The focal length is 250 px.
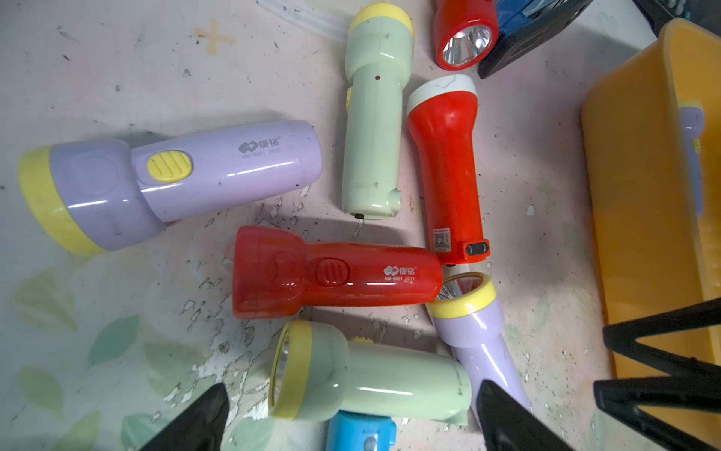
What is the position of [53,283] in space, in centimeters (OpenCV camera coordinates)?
(-15.1, 1.9, 12.7)

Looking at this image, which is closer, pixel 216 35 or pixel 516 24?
pixel 216 35

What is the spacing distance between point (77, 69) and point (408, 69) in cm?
19.0

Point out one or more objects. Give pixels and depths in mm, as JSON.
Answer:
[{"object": "pale green flashlight", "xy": [370, 378], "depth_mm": 136}]

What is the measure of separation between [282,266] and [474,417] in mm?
188

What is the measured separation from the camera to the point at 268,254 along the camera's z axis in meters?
0.119

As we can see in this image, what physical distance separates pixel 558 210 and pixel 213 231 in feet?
1.002

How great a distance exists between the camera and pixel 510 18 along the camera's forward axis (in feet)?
0.707

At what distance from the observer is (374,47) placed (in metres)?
0.155

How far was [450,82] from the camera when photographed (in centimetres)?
16.3

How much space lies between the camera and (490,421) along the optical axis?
0.271 feet

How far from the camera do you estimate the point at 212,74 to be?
0.529ft

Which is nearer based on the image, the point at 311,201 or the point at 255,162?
the point at 255,162

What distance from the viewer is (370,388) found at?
13.6cm

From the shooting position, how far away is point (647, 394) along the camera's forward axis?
5.82 inches

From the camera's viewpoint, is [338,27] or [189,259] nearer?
[189,259]

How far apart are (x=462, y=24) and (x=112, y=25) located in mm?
225

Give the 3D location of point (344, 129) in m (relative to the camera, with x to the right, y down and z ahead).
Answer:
(-0.006, -0.077, 0.186)
